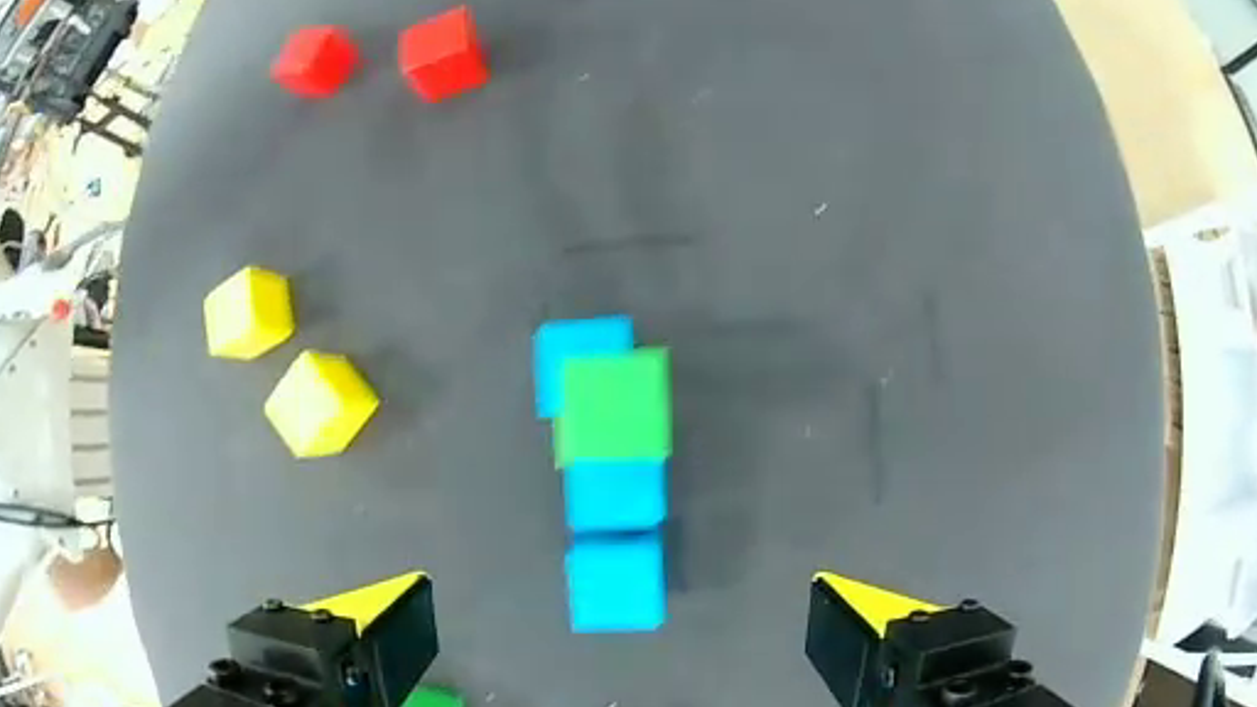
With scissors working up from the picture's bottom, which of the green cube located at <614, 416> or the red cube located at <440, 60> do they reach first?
the green cube
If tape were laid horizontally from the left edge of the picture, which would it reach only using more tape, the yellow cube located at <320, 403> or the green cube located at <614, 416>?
the green cube
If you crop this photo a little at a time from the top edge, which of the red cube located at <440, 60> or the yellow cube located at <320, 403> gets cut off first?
the red cube
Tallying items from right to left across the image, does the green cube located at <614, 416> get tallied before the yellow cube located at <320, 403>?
yes
